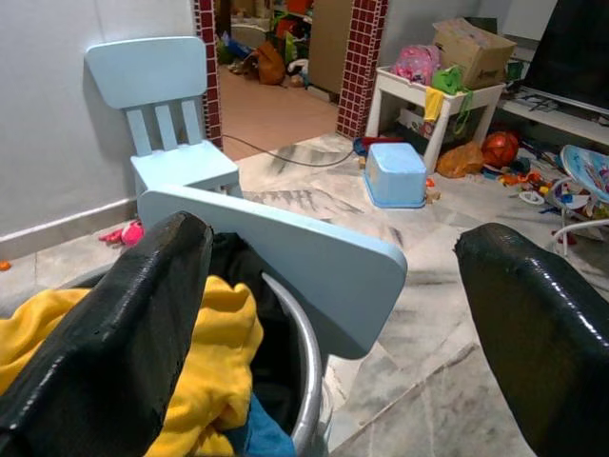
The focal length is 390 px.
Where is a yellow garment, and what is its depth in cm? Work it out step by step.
Position in the image: (434, 97)
Endpoints: (433, 120), (435, 88)
Apparent span = √((435 − 433)² + (120 − 88)²) = 32 px
True span ≈ 13.7 cm
Distance = focal length × true span ÷ apparent span = 390 × 13.7 ÷ 32 = 167.0 cm
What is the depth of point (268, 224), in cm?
48.3
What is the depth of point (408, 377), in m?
1.020
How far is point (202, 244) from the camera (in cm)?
9.3
